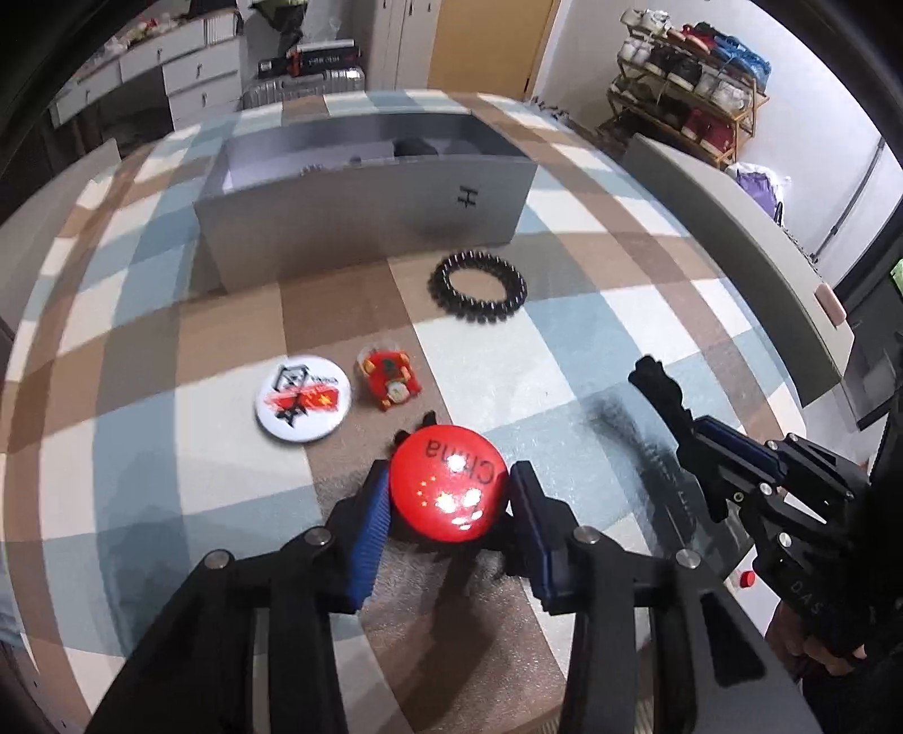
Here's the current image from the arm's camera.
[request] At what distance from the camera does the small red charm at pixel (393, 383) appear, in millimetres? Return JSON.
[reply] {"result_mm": 141}
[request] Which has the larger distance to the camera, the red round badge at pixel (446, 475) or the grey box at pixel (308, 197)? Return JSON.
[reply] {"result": "grey box"}
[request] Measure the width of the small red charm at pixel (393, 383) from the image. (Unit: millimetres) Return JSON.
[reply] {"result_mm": 18}
